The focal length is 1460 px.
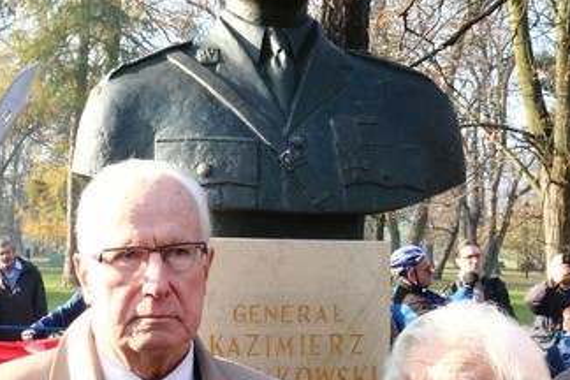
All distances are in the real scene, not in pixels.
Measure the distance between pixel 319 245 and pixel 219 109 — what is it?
1.91 feet

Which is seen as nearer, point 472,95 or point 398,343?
point 398,343

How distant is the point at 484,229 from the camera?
45.2 m

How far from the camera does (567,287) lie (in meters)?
10.8

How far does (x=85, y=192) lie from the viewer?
9.88 feet

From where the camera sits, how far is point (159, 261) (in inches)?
109

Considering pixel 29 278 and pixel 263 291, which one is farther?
pixel 29 278

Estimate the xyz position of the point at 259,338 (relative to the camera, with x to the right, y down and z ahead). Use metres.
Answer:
(-0.08, 0.45, 4.48)

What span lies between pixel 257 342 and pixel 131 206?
1.75 metres

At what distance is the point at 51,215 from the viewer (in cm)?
3036

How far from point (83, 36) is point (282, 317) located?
21.6 m

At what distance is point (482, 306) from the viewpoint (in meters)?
2.83

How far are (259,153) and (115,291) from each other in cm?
191

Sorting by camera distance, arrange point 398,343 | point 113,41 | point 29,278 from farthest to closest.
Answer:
point 113,41 > point 29,278 > point 398,343

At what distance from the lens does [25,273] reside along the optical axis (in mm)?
12815

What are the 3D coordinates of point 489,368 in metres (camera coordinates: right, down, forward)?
(0.37, 0.32, 2.67)

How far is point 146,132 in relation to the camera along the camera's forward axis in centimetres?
473

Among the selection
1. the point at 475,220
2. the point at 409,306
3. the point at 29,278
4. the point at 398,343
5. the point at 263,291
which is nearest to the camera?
the point at 398,343

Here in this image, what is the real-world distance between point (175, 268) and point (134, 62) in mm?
2284

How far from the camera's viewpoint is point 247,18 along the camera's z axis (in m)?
4.86

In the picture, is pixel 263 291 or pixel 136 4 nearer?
pixel 263 291

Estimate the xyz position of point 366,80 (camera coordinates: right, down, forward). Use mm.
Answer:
(276, -372, 4910)

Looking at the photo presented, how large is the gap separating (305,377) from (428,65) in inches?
477
